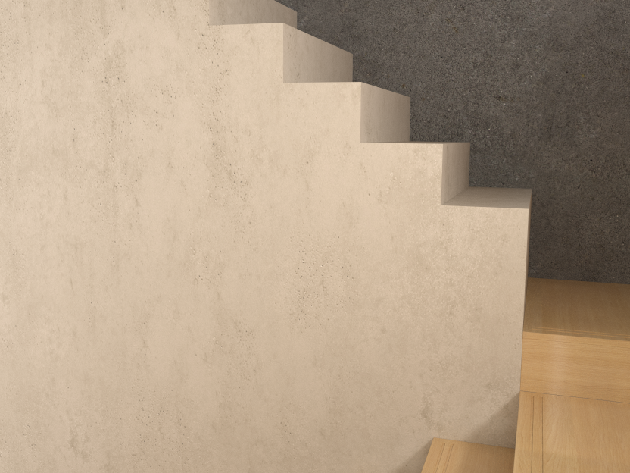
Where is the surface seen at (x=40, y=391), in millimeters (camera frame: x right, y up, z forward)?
(-1014, -572, 2543)

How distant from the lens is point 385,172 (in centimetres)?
201

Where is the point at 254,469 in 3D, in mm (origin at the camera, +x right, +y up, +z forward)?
(-205, -786, 2299)

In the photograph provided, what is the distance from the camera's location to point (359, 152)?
2.03 m

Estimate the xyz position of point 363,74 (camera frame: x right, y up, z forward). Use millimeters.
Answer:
(202, 678, 2795)

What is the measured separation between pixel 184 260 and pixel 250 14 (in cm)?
91

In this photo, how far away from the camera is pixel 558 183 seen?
260cm

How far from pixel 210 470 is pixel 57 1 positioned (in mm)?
1682

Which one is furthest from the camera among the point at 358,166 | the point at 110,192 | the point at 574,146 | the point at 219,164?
the point at 574,146

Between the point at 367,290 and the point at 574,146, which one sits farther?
the point at 574,146

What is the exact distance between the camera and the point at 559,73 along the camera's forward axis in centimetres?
255

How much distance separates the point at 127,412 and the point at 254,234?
83 cm

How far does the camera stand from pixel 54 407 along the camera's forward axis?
253 centimetres

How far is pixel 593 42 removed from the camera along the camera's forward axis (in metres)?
2.49

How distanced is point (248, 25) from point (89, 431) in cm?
155

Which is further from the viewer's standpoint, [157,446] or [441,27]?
[441,27]

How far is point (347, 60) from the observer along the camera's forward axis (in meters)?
2.72

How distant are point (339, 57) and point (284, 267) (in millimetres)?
944

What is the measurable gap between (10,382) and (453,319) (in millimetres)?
1686

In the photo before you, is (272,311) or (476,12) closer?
(272,311)

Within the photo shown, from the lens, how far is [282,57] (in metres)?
2.06

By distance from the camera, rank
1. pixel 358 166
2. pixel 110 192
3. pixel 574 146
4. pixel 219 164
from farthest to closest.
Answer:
1. pixel 574 146
2. pixel 110 192
3. pixel 219 164
4. pixel 358 166

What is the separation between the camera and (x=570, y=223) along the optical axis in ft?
8.57
